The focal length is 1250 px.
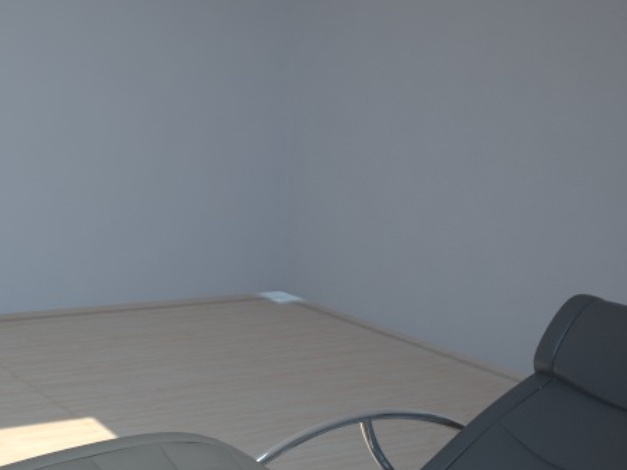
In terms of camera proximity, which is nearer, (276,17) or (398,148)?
(398,148)

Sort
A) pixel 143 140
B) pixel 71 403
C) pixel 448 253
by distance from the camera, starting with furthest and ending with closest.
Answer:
pixel 143 140 → pixel 448 253 → pixel 71 403

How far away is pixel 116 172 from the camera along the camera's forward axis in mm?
7414

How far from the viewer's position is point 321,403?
5.85m

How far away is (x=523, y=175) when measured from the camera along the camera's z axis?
6382 mm

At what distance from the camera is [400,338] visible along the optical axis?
7.22 metres

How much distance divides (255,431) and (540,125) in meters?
2.13

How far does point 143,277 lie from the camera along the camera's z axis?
7627mm

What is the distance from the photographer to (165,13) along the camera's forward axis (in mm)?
7443

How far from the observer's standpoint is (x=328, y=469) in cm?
494

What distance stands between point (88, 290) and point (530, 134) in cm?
278

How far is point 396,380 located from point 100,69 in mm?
2547

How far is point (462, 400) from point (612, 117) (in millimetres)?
1482

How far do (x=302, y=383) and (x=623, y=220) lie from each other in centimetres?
169

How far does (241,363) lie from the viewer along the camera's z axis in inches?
255

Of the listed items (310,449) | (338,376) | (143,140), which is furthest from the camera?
(143,140)

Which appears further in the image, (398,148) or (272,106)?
(272,106)

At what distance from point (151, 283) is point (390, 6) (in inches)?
86.0

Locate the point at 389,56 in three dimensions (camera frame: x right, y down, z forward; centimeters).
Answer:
(42, -100, 721)

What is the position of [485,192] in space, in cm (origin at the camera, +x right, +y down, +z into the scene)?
(88, -22, 661)

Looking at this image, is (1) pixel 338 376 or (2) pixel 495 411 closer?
(2) pixel 495 411

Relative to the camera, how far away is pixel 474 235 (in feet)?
21.9

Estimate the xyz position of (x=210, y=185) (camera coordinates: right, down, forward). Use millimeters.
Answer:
(-644, -311, 7803)
